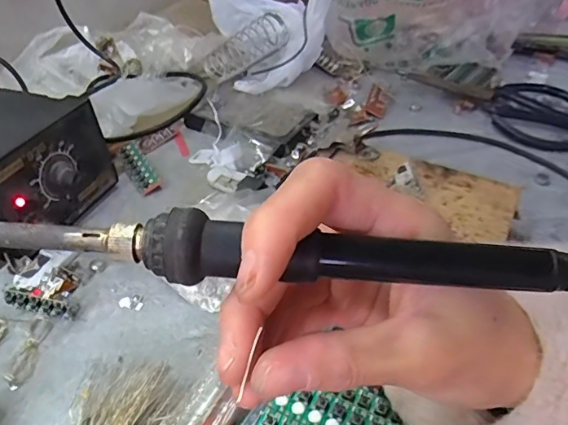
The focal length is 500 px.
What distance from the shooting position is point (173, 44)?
23.69 inches

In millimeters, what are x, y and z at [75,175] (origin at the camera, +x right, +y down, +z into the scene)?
(-158, -28, 369)

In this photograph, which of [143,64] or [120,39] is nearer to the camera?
[143,64]

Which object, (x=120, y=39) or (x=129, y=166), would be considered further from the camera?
(x=120, y=39)

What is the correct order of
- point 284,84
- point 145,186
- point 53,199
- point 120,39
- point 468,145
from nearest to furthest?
1. point 53,199
2. point 145,186
3. point 468,145
4. point 284,84
5. point 120,39

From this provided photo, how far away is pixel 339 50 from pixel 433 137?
16.3 cm

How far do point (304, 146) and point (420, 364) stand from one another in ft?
1.154

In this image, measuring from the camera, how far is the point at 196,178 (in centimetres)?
45.1

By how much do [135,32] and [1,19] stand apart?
0.194 meters

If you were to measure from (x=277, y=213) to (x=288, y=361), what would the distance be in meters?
0.041

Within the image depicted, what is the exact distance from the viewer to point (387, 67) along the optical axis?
1.978 feet

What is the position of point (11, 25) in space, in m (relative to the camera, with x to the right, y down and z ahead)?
(-0.303, -0.206, 0.552)

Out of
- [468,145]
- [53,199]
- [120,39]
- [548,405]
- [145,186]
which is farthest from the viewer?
[120,39]

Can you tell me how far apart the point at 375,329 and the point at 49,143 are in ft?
1.001

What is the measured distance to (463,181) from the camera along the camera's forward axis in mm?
392

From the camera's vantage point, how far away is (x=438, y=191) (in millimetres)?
383

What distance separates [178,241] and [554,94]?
543mm

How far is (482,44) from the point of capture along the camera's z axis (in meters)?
0.605

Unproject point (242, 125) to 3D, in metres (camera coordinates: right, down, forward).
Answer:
(-0.042, -0.083, 0.493)

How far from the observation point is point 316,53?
1.891 feet

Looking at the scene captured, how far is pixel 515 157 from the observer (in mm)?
490

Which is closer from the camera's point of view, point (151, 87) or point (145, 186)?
point (145, 186)

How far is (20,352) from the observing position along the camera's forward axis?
30.1 cm
